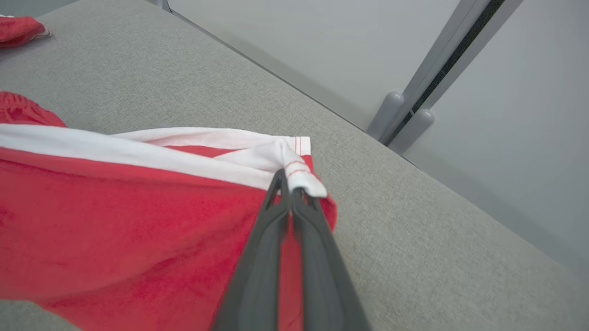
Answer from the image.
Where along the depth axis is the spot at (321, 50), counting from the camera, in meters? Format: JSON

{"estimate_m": 0.536}

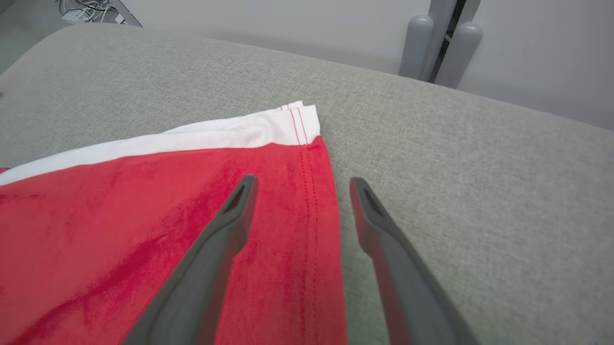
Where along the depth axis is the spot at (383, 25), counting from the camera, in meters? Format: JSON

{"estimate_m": 0.403}

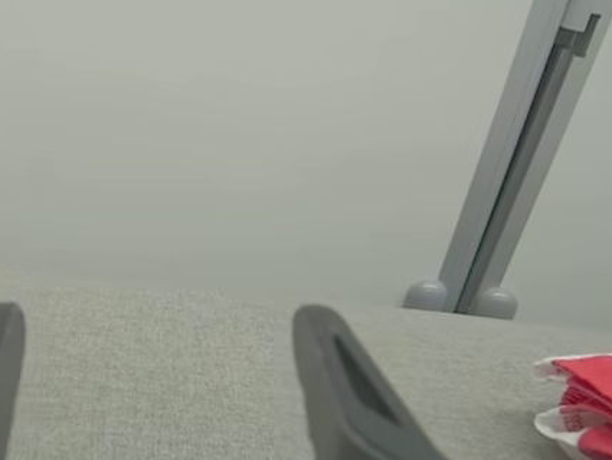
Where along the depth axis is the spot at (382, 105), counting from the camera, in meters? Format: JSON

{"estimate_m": 0.653}

